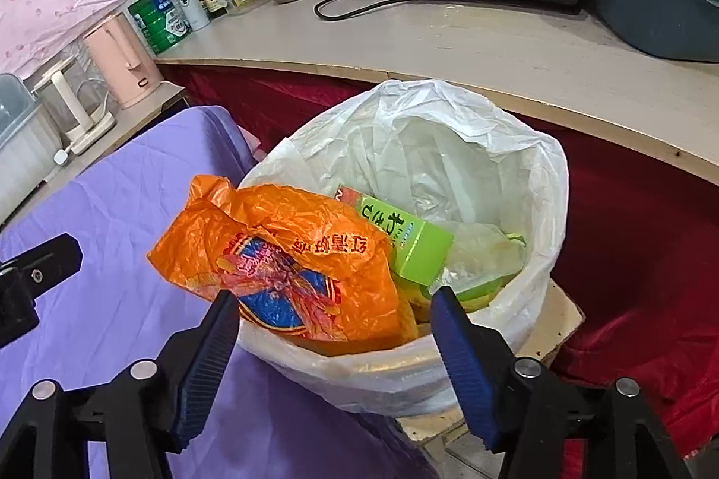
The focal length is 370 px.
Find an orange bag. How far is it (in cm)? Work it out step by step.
Position in the image: (297, 263)
Edge pixels: (266, 329), (329, 197)
Apparent size = √((329 - 266)² + (329 - 197)²) = 146 px
Real size ≈ 8.8 cm
Depth = focal length × real size / apparent size = 370 × 8.8 / 146 = 22.3 cm
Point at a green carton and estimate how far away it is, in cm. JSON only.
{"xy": [410, 237], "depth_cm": 23.1}
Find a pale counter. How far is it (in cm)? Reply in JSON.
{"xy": [452, 44], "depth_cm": 35.8}
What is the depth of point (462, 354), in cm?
8.6
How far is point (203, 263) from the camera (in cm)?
20.7
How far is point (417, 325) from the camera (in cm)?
22.9
